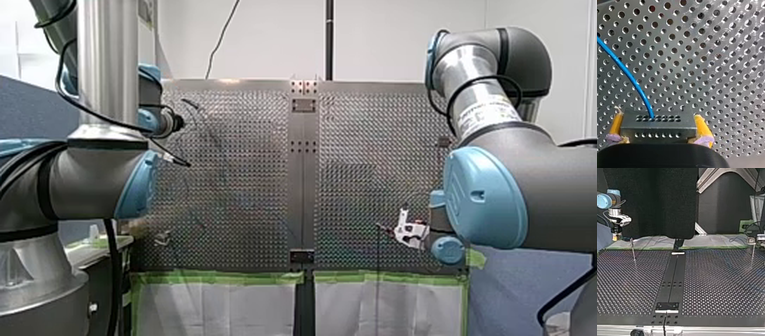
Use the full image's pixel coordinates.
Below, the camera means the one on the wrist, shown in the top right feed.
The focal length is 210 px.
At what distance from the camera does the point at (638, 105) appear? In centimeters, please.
34.1 centimeters.
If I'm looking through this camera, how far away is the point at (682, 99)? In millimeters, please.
342 millimeters.
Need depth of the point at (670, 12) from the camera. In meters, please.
0.274 meters.
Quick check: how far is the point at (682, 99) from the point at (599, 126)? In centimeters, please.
15.5 centimeters.
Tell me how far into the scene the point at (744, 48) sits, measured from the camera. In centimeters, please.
30.8 centimeters.
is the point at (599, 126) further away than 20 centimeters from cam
Yes.
